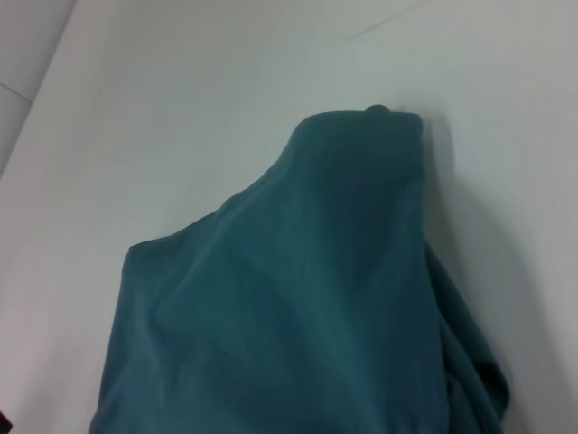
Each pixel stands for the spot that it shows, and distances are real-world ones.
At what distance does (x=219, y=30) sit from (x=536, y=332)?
17.64 inches

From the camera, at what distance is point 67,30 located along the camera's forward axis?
997 mm

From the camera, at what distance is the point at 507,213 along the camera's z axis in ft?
0.844

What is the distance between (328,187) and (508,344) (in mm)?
107

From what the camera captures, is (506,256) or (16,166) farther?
(16,166)

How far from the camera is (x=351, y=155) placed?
11.11 inches

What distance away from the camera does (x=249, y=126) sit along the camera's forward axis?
0.443m

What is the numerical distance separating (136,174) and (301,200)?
0.317 m

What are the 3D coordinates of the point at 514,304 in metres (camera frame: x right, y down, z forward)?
(0.094, 0.036, 0.236)

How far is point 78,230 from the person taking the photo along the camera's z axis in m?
0.580

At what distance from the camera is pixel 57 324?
1.690 feet

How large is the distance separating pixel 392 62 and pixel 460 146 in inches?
3.77

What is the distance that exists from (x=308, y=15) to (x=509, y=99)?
226mm

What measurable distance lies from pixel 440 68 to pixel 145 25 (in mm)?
509

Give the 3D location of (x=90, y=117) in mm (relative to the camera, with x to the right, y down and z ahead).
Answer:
(-261, -130, 709)

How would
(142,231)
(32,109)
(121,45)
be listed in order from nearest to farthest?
(142,231)
(121,45)
(32,109)

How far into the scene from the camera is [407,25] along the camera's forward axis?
366 mm

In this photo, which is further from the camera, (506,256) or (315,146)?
(315,146)

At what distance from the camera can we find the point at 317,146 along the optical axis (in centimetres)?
28.6

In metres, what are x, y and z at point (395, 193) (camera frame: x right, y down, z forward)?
(0.050, -0.013, 0.272)

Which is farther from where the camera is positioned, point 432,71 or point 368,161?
point 432,71

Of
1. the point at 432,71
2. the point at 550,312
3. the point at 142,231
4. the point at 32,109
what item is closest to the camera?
the point at 550,312

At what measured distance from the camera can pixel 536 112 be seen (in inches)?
10.68
